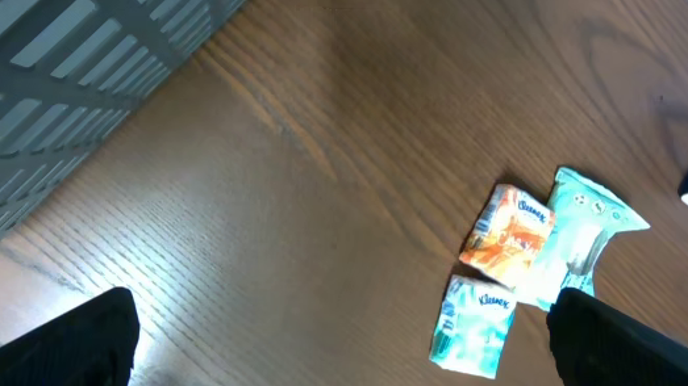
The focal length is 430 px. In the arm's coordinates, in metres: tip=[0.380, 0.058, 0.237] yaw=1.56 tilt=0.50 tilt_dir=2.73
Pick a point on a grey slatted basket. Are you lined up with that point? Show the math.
Grey slatted basket: at (48, 58)
Spot straight below the gripper: (270, 207)
Error right in the picture ≈ -0.078 m
Error up in the picture ≈ 0.064 m
Picture right, in the arm's axes = (cos(yaw), sin(yaw)) = (cos(1.56), sin(1.56)) = (0.011, 1.000)
Picture up, in the arm's axes = (-sin(yaw), cos(yaw)) = (-1.000, 0.011)
Move = error right × picture right + error up × picture up = -0.078 × (0.011, 1.000) + 0.064 × (-1.000, 0.011) = (-0.065, -0.077) m
New position = tip + move = (0.380, 0.058) + (-0.065, -0.077) = (0.315, -0.019) m
Length of the move = √((-0.065)² + (-0.077)²) = 0.101 m
Lined up (within 0.02 m)? 0.101 ≥ 0.02, so no
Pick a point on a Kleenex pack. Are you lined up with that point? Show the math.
Kleenex pack: at (475, 328)
Spot straight below the gripper: (270, 207)
Error right in the picture ≈ 0.161 m
Error up in the picture ≈ -0.096 m
Picture right, in the arm's axes = (cos(yaw), sin(yaw)) = (cos(1.56), sin(1.56)) = (0.011, 1.000)
Picture up, in the arm's axes = (-sin(yaw), cos(yaw)) = (-1.000, 0.011)
Move = error right × picture right + error up × picture up = 0.161 × (0.011, 1.000) + (-0.096) × (-1.000, 0.011) = (0.098, 0.160) m
New position = tip + move = (0.380, 0.058) + (0.098, 0.160) = (0.478, 0.218) m
Length of the move = √(0.098² + 0.160²) = 0.188 m
Lined up (within 0.02 m)? 0.188 ≥ 0.02, so no
